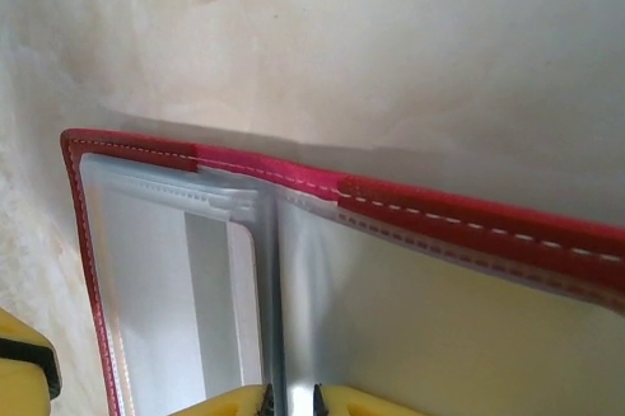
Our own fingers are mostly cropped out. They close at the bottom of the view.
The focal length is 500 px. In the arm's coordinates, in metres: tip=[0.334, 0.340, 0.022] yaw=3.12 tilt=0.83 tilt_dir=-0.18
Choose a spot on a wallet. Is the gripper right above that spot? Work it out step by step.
Wallet: at (536, 330)
Spot straight below the gripper: (321, 392)
Error right in the picture ≈ 0.036 m
Error up in the picture ≈ 0.030 m
Picture right, in the arm's axes = (cos(yaw), sin(yaw)) = (cos(3.12), sin(3.12)) = (-1.000, 0.022)
Picture up, in the arm's axes = (-sin(yaw), cos(yaw)) = (-0.022, -1.000)
Move = error right × picture right + error up × picture up = 0.036 × (-1.000, 0.022) + 0.030 × (-0.022, -1.000) = (-0.037, -0.029) m
New position = tip + move = (0.334, 0.340) + (-0.037, -0.029) = (0.297, 0.311) m
Length of the move = √((-0.037)² + (-0.029)²) = 0.047 m
Lined up (within 0.02 m)? 0.047 ≥ 0.02, so no
